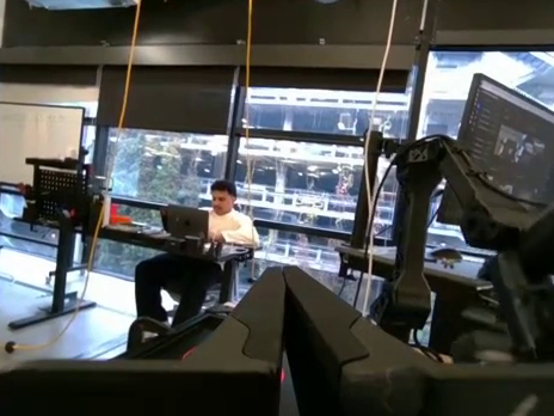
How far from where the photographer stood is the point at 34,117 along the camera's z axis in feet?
11.532

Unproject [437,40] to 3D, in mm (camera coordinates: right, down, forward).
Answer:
(1135, -1194, 2863)

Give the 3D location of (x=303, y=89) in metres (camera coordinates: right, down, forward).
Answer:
(0.206, -0.948, 3.132)

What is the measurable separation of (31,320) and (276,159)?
216.2 centimetres

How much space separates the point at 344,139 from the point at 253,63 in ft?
3.122

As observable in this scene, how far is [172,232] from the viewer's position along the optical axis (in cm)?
234.2

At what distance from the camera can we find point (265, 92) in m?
3.195

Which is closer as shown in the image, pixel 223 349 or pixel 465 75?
pixel 223 349

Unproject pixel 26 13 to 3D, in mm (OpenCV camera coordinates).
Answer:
(-2472, -1919, 3607)

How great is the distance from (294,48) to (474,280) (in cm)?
251.5

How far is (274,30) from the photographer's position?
10.165 feet

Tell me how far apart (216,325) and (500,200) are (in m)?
0.552

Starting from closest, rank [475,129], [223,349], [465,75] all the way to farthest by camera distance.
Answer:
[223,349]
[475,129]
[465,75]

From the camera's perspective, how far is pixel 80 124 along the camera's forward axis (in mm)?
3406

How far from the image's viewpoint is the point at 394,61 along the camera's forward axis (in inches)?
116.64

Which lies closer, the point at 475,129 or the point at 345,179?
the point at 475,129

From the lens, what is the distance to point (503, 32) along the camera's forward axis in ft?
9.066

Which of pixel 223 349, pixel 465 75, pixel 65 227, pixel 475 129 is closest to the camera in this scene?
pixel 223 349

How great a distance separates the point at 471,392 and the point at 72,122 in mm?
3975

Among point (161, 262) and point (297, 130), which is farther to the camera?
point (297, 130)

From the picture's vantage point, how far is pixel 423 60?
288.7cm

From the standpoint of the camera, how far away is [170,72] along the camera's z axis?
10.960ft

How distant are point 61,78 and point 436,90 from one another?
3.329m
